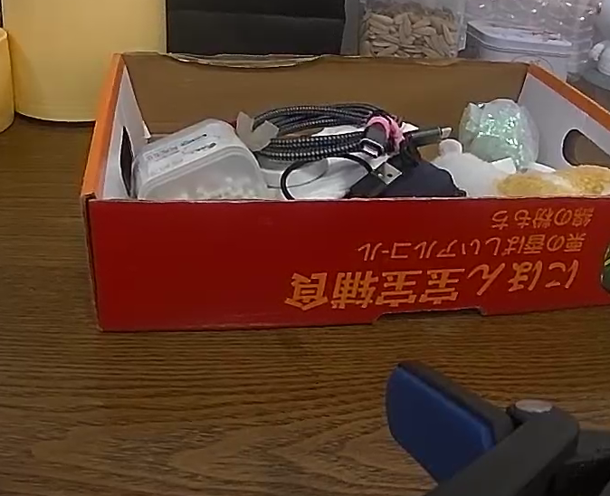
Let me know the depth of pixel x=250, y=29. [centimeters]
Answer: 62.7 centimeters.
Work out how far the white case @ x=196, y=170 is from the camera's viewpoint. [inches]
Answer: 12.8 inches.
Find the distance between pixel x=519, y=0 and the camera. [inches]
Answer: 27.2 inches.
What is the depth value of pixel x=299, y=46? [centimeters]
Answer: 63.7 centimeters.
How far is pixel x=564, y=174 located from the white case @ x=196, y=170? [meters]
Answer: 0.203 meters.
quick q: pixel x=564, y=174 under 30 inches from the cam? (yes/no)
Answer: Yes.
